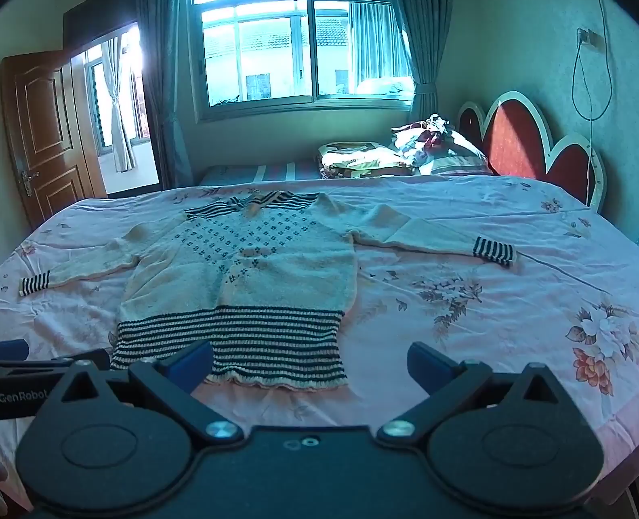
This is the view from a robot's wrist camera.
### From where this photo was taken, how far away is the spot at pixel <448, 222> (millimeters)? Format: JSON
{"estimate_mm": 595}

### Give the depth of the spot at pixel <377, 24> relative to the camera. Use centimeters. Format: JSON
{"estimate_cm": 175.9}

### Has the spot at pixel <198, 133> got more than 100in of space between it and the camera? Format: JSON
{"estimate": false}

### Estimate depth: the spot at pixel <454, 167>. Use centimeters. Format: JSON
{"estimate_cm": 147.5}

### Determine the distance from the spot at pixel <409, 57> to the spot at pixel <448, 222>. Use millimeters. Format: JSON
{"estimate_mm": 1843}

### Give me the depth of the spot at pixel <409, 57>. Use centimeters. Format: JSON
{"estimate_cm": 174.8}

